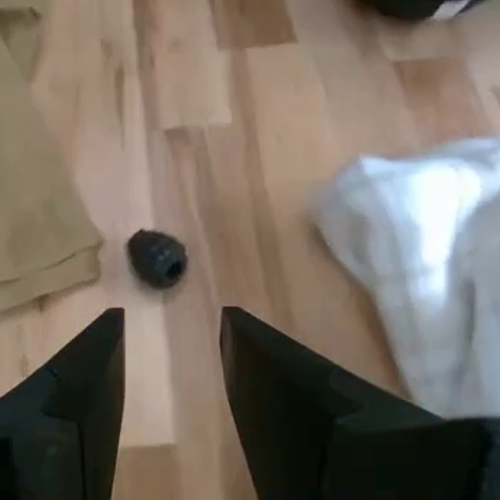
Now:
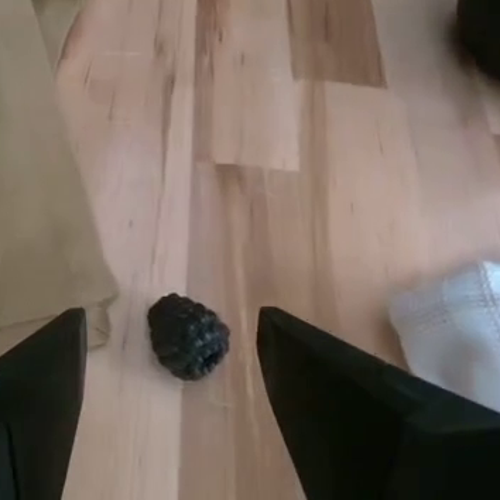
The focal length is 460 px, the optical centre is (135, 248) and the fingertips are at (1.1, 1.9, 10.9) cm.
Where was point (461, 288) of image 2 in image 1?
[348, 178]
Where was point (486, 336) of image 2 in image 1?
[368, 206]
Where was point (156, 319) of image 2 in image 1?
[132, 250]
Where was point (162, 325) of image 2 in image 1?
[137, 253]
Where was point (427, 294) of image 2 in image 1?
[328, 188]
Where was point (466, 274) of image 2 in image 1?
[350, 167]
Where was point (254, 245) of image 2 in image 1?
[202, 184]
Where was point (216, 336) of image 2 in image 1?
[174, 252]
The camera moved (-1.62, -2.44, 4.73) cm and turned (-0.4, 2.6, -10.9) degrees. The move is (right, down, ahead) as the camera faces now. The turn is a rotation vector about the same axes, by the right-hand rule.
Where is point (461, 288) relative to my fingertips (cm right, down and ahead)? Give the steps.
In image 1: (348, 178)
Lens distortion: small
Without the rotation = (348, 178) rotated by (0.4, -2.6, 10.9) degrees = (333, 215)
Shift in x = 333 - 461 = -128 px
Pixels from centre = 333 - 135 = 198 px
Depth = (focal length * move right - pixels from centre * move ahead) / shift = (460 * (-1.62) - 198 * 4.73) / (-128) = (-745.2 - 936.54) / (-128) = -1681.74 / (-128) = 13.1 cm
Right of the camera = (x - centre x) * depth / focal length = (461 - 135) * 13.1 / 460 = 9.3 cm
Down from the camera = (y - centre y) * depth / focal length = (288 - 248) * 13.1 / 460 = 1.1 cm
Offset = (right, down, depth) - fingertips = (9.3, 1.1, 13.1) - (1.1, 1.9, 10.9) = (8.2, -0.8, 2.2) cm
Would closing now pinch that exact spot? no
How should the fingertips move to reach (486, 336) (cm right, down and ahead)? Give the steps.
In image 1: (368, 206)
Lens distortion: small
Without the rotation = (368, 206) rotated by (0.4, -2.6, 10.9) degrees = (346, 246)
Shift in x = 346 - 486 = -140 px
Pixels from centre = 346 - 135 = 211 px
Depth = (focal length * move right - pixels from centre * move ahead) / shift = (460 * (-1.62) - 211 * 4.73) / (-140) = (-745.2 - 998.03) / (-140) = -1743.23 / (-140) = 12.5 cm
Right of the camera = (x - centre x) * depth / focal length = (486 - 135) * 12.5 / 460 = 9.5 cm
Down from the camera = (y - centre y) * depth / focal length = (336 - 248) * 12.5 / 460 = 2.4 cm
Offset = (right, down, depth) - fingertips = (9.5, 2.4, 12.5) - (1.1, 1.9, 10.9) = (8.4, 0.5, 1.6) cm
Would closing now pinch that exact spot? no
